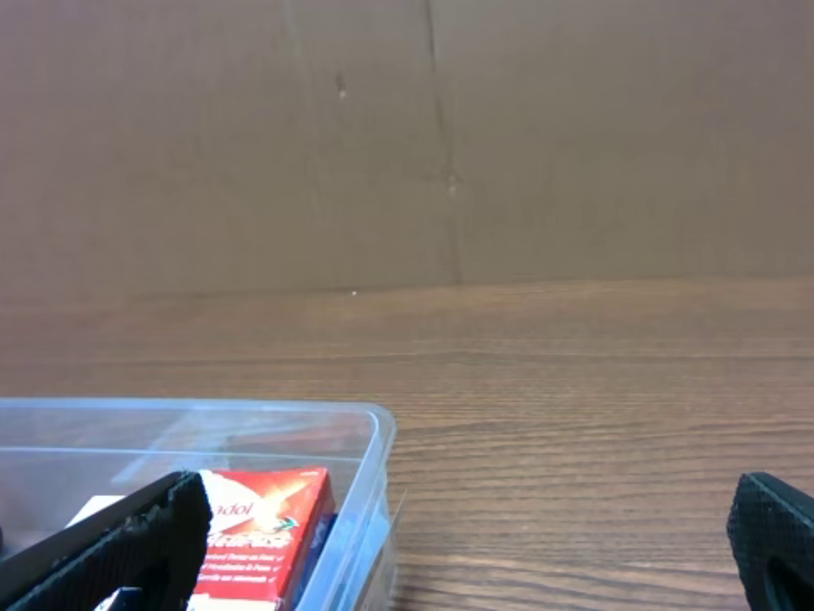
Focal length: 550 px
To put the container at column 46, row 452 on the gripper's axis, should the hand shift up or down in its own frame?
down
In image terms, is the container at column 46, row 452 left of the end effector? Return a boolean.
True
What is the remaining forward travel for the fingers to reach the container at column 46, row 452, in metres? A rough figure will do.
0.19
